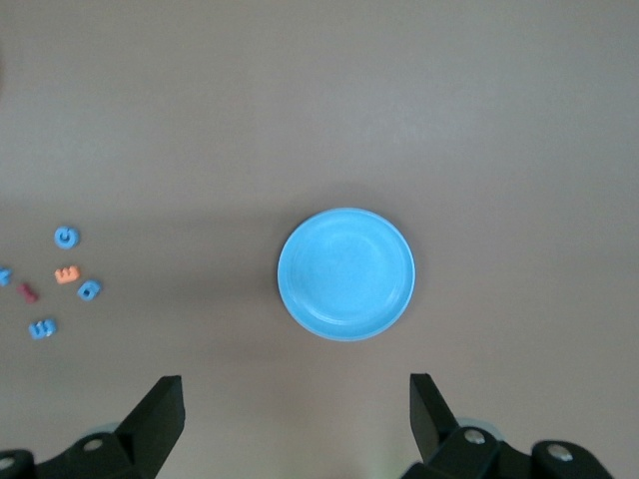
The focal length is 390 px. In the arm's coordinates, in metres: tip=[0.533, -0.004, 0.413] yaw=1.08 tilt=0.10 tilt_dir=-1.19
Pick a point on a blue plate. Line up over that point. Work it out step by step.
Blue plate: at (346, 264)
Spot straight below the gripper: (328, 229)
Gap right in the picture ≈ 0.027 m
Gap up in the picture ≈ -0.054 m
Picture right, in the arm's axes = (cos(yaw), sin(yaw)) = (cos(1.08), sin(1.08)) = (0.471, 0.882)
Picture up, in the arm's axes = (-sin(yaw), cos(yaw)) = (-0.882, 0.471)
Move = gap right · picture right + gap up · picture up = 0.027 · (0.471, 0.882) + (-0.054) · (-0.882, 0.471) = (0.060, -0.002) m
Goal = tip + move = (0.533, -0.004) + (0.060, -0.002) = (0.593, -0.006) m
Length of the move = √(0.060² + (-0.002)²) = 0.060 m
Lined up to begin with (within 0.02 m)? 0.060 ≥ 0.02, so no
